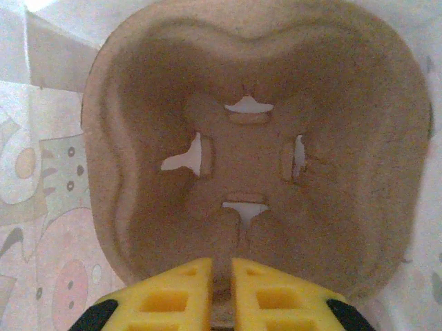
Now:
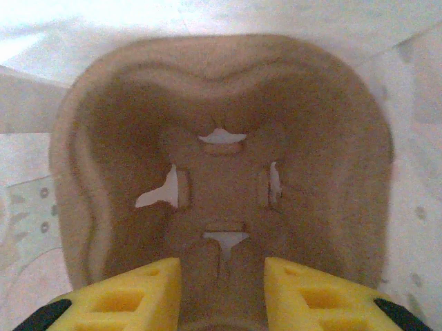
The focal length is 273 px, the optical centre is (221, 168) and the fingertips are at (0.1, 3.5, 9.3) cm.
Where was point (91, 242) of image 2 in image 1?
[118, 199]
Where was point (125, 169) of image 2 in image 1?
[152, 132]
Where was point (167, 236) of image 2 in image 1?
[188, 203]
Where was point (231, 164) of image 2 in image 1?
[256, 135]
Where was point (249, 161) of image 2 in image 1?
[275, 133]
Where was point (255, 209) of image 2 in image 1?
[277, 182]
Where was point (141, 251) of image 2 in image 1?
[164, 214]
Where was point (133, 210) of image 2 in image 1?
[158, 173]
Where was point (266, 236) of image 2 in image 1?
[286, 210]
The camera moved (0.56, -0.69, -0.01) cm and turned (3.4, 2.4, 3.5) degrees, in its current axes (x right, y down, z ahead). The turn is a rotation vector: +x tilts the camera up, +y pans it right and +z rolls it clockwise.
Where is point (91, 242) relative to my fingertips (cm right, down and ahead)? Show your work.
In image 1: (118, 199)
Lens distortion: small
With the camera's turn undone = (118, 199) rotated by (-3.4, -2.4, -3.5) degrees = (106, 223)
Disparity in y = 223 - 242 = -19 px
Pixels from centre = 223 - 168 = 55 px
Depth = (focal length × move down - pixels from centre × move ahead) / disparity = (273 × (-0.69) - 55 × (-0.01)) / (-19) = (-188.37 - (-0.55)) / (-19) = -187.82 / (-19) = 9.9 cm
Right of the camera = (x - centre x) × depth / focal length = (91 - 221) × 9.9 / 273 = -4.7 cm
Down from the camera = (y - centre y) × depth / focal length = (242 - 168) × 9.9 / 273 = 2.7 cm
Offset = (right, down, depth) - fingertips = (-4.7, 2.7, 9.9) - (0.1, 3.5, 9.3) = (-4.8, -0.8, 0.6) cm
If I closed now, would that point be between the fingertips? maybe
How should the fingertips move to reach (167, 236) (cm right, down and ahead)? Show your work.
In image 1: (188, 203)
Lens distortion: small
With the camera's turn undone = (188, 203) rotated by (-3.4, -2.4, -3.5) degrees = (179, 222)
Disparity in y = 222 - 236 = -14 px
Pixels from centre = 222 - 168 = 54 px
Depth = (focal length × move down - pixels from centre × move ahead) / disparity = (273 × (-0.69) - 54 × (-0.01)) / (-14) = (-188.37 - (-0.54)) / (-14) = -187.83 / (-14) = 13.4 cm
Right of the camera = (x - centre x) × depth / focal length = (167 - 221) × 13.4 / 273 = -2.7 cm
Down from the camera = (y - centre y) × depth / focal length = (236 - 168) × 13.4 / 273 = 3.3 cm
Offset = (right, down, depth) - fingertips = (-2.7, 3.3, 13.4) - (0.1, 3.5, 9.3) = (-2.8, -0.2, 4.1) cm
If I closed now, would that point be between the fingertips? no
